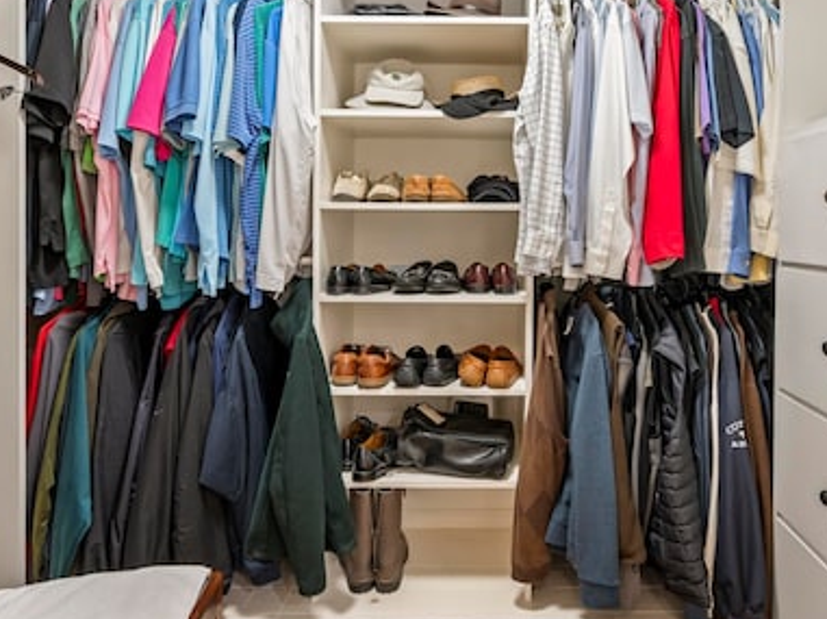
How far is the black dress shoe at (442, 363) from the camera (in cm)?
180.7
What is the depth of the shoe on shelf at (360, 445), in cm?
185.0
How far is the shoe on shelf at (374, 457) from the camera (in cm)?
175.8
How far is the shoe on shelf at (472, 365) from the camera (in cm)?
174.1
